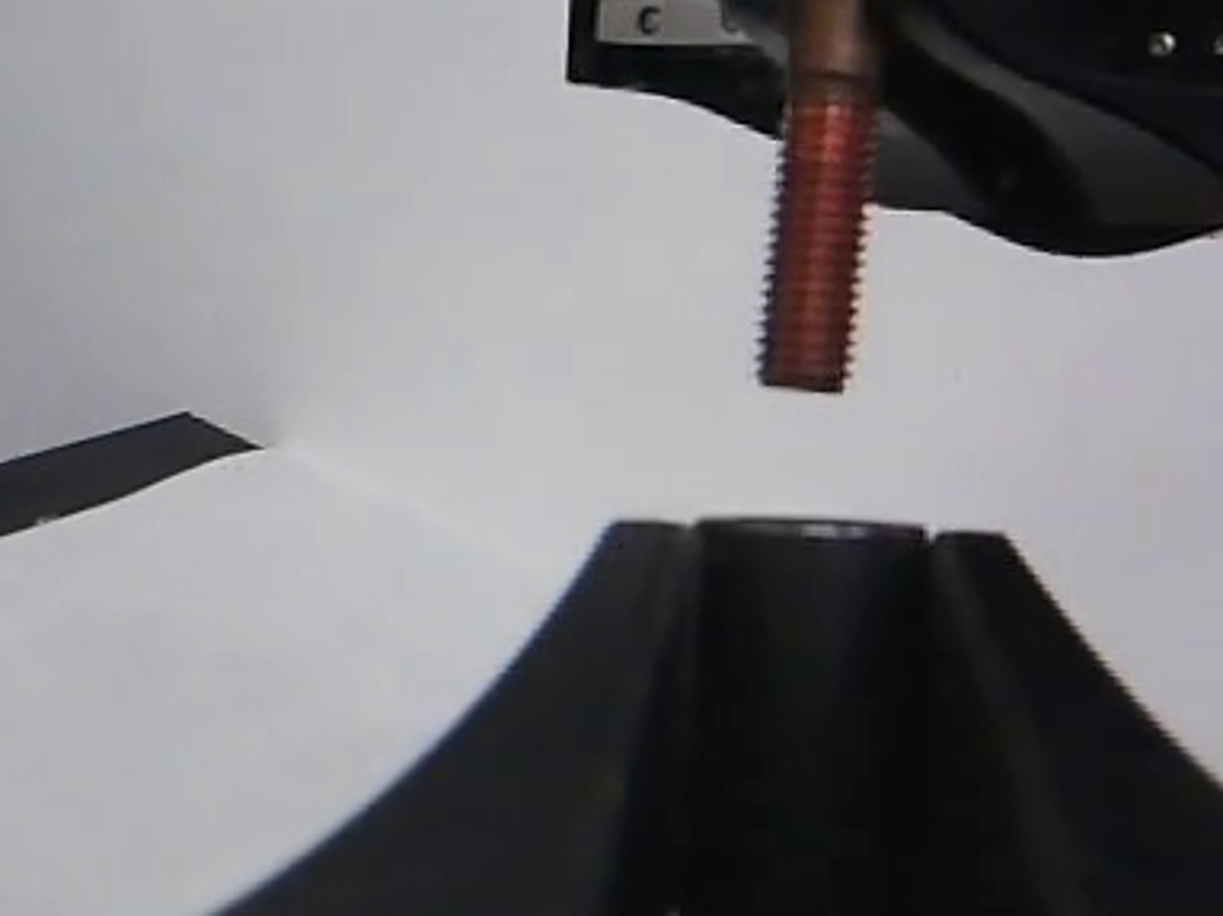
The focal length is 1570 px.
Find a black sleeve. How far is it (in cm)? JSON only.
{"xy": [806, 809], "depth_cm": 10.3}
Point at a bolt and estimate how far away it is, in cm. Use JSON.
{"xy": [809, 263], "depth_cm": 14.6}
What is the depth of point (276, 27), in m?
0.843
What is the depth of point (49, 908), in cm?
51.1
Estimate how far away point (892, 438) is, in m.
0.749
